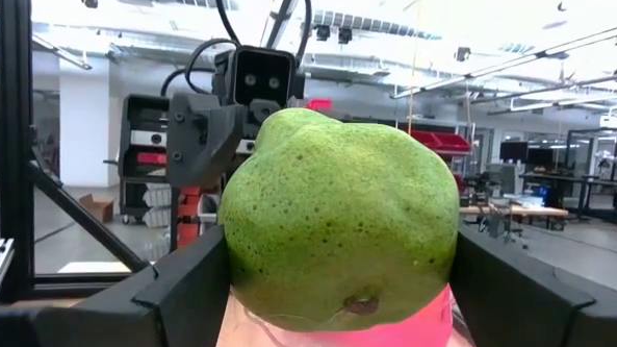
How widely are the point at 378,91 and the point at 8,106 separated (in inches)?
218.02

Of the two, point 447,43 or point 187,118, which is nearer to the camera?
point 187,118

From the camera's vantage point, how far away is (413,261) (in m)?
0.084

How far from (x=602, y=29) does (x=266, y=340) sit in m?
5.985

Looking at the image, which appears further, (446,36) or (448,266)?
(446,36)

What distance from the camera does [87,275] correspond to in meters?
0.639

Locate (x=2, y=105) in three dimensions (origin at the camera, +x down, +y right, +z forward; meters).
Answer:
(-0.108, -0.490, 0.524)

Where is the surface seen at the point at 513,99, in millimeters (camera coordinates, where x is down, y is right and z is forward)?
(-1273, 3537, 5734)

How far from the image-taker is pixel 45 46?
476.3 cm

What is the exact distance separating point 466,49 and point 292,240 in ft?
19.879

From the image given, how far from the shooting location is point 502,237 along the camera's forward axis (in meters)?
3.015

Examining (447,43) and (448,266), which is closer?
(448,266)

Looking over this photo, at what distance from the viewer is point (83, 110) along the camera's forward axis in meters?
4.977

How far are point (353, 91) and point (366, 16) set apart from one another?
123.7 cm

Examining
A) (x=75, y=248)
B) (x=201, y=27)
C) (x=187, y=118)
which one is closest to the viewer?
(x=187, y=118)

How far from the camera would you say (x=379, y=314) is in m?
0.093

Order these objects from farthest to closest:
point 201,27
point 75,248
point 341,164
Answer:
1. point 201,27
2. point 75,248
3. point 341,164

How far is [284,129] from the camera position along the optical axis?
101mm

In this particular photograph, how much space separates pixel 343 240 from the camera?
81mm

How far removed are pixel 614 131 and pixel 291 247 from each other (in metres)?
7.679

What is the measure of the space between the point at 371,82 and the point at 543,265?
582.1 cm

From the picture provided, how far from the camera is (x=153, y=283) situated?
6.4cm

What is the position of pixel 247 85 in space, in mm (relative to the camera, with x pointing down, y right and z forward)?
(-68, -48, 260)
